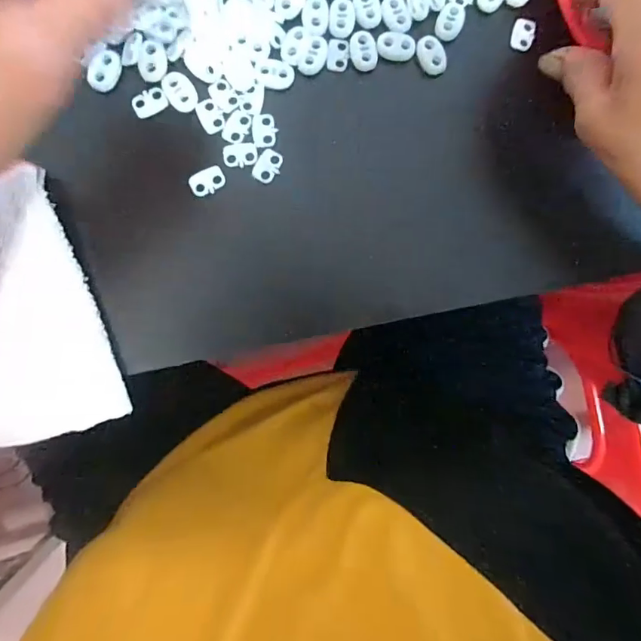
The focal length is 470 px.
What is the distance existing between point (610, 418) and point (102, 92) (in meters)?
0.665

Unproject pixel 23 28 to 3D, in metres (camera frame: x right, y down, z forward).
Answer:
(-0.084, -0.084, 0.126)

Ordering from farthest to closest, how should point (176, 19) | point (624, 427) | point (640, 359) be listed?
point (624, 427) > point (640, 359) > point (176, 19)

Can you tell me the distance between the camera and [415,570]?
0.659 ft

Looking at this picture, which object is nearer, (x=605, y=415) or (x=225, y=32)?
(x=225, y=32)

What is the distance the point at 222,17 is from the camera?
0.242m

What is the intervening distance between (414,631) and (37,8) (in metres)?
0.240

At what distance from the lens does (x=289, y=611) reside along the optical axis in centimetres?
20.3

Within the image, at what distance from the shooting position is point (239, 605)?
21.2 cm

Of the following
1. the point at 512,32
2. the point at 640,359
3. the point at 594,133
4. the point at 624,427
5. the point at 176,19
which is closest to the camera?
the point at 594,133

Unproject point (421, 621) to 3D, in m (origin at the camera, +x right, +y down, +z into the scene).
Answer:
(0.037, 0.108, 0.188)

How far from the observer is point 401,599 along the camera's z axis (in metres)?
0.195

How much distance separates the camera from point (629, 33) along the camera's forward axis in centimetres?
18.6

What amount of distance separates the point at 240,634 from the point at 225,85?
25.9 centimetres

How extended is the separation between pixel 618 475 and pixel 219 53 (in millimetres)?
670

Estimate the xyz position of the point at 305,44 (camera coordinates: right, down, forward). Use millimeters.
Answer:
(-9, -158, 250)

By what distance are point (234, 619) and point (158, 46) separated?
0.277 metres

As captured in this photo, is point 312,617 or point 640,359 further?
point 640,359

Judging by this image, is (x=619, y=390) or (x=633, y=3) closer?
(x=633, y=3)

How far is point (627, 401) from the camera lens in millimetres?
565

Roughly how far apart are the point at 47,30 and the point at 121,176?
130mm

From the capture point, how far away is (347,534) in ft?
0.742

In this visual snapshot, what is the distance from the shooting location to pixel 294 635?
19.6 centimetres
